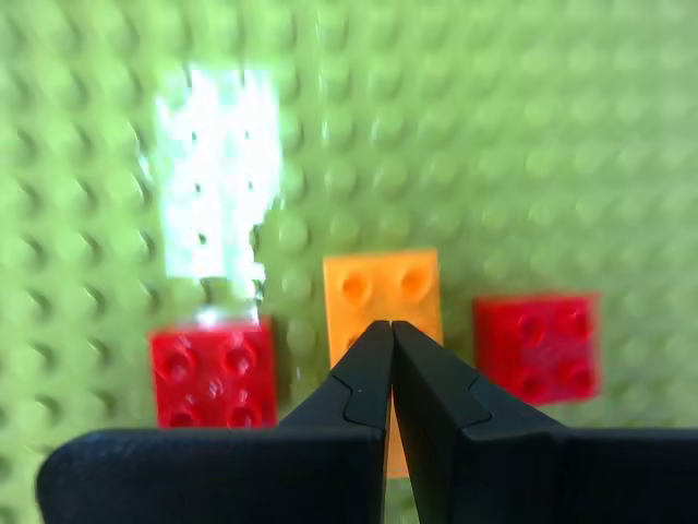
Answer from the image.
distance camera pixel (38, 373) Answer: 13.4 cm.
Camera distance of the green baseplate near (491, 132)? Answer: 14.3 cm.
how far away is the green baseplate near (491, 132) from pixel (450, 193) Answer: 2.5 cm.
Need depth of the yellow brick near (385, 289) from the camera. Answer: 11.8 cm.
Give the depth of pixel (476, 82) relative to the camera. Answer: 14.2 cm.
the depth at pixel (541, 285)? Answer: 14.9 cm.
